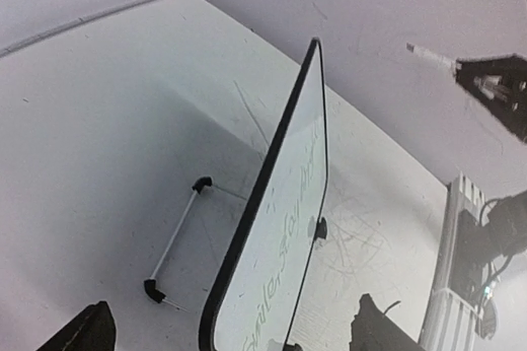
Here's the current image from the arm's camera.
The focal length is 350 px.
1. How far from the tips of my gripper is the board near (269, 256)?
0.116m
